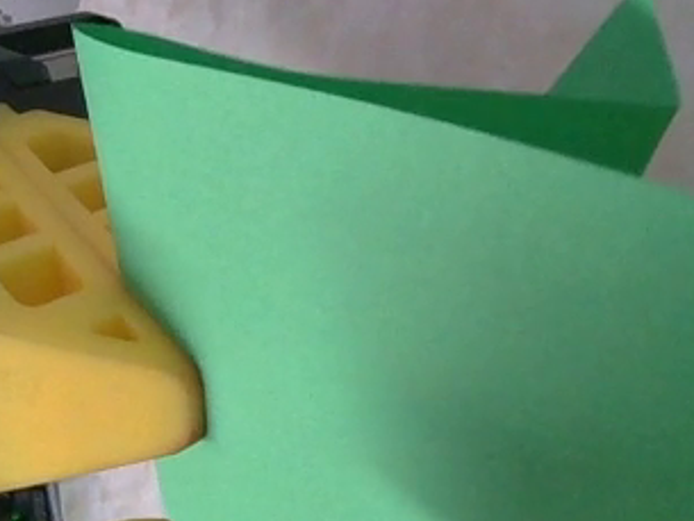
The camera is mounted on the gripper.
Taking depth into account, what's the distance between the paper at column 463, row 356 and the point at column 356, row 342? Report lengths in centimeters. 1.7 cm.
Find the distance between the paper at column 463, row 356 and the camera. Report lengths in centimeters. 8.2 cm.
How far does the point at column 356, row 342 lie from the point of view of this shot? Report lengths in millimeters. 96 mm.
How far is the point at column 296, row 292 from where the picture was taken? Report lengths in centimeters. 10.2 cm.
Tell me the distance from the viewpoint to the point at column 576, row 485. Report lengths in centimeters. 7.5 cm.
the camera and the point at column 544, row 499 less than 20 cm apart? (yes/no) Yes.
